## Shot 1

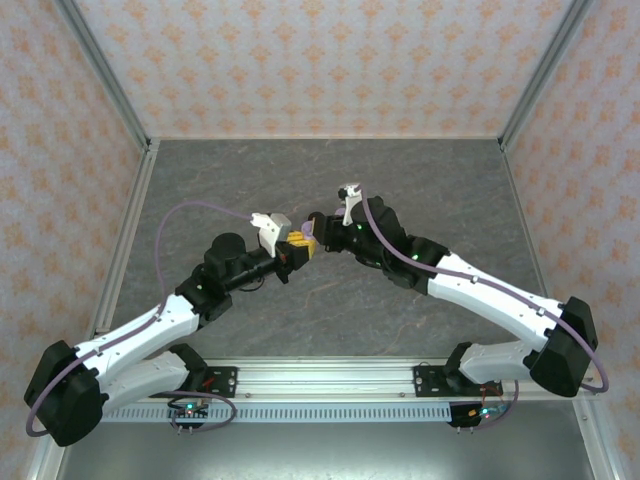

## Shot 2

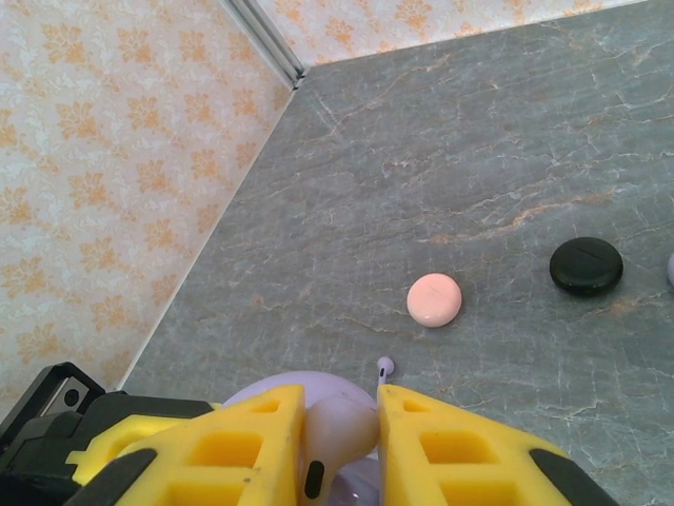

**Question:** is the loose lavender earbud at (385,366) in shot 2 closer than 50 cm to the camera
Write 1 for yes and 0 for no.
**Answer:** 1

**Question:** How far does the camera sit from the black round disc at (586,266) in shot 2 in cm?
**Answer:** 30.9

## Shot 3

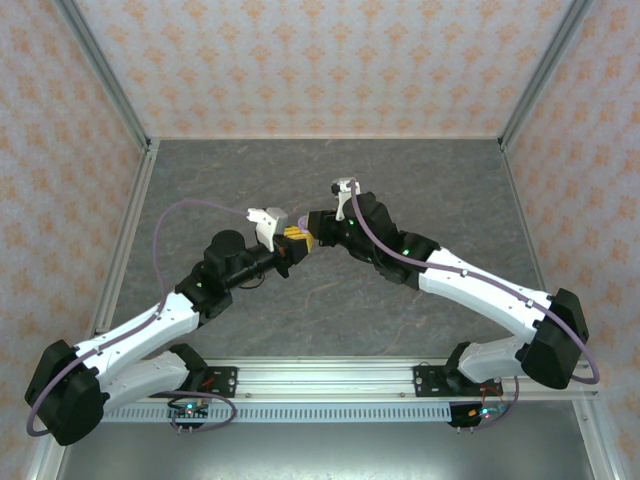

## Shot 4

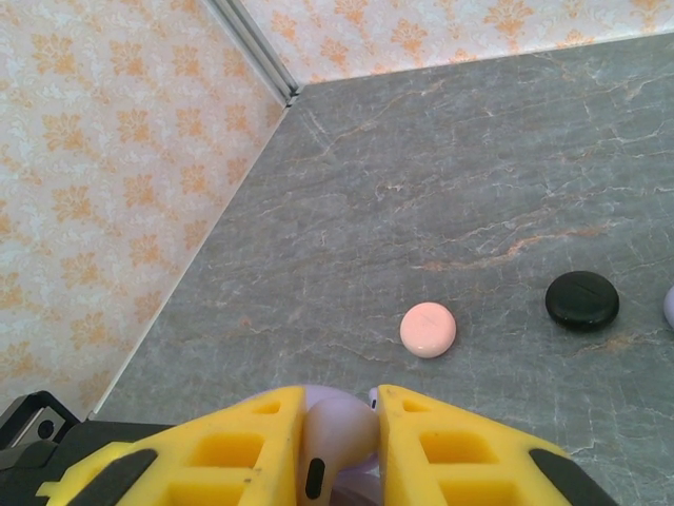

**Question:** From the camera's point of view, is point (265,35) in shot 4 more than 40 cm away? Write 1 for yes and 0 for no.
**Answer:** 1

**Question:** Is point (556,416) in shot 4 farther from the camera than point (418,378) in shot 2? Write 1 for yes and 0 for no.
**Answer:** 0

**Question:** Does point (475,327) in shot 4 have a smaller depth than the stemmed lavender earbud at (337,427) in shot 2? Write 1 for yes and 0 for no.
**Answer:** 0

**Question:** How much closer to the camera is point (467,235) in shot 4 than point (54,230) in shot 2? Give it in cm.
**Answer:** 15.3

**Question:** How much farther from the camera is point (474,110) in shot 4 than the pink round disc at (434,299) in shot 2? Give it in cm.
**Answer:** 13.8

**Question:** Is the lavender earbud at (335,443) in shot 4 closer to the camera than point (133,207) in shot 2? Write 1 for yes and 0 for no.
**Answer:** 1

